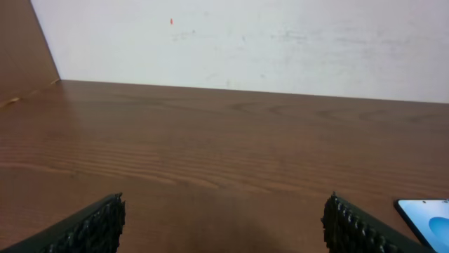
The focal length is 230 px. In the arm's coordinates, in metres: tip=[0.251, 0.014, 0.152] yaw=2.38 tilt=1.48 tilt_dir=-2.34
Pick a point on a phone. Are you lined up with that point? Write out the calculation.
Phone: at (424, 213)
Spot straight below the gripper: below the picture
Error right in the picture ≈ 0.253 m
Error up in the picture ≈ 0.121 m
Picture right, in the arm's axes = (cos(yaw), sin(yaw)) = (cos(2.38), sin(2.38)) = (-0.724, 0.690)
Picture up, in the arm's axes = (-sin(yaw), cos(yaw)) = (-0.690, -0.724)
Move = error right * picture right + error up * picture up = 0.253 * (-0.724, 0.690) + 0.121 * (-0.690, -0.724) = (-0.267, 0.087) m
New position = tip + move = (0.251, 0.014) + (-0.267, 0.087) = (-0.016, 0.101) m
Distance to move = sqrt((-0.267)^2 + 0.087^2) = 0.281 m
Lined up (within 0.02 m)? 0.281 >= 0.02, so no
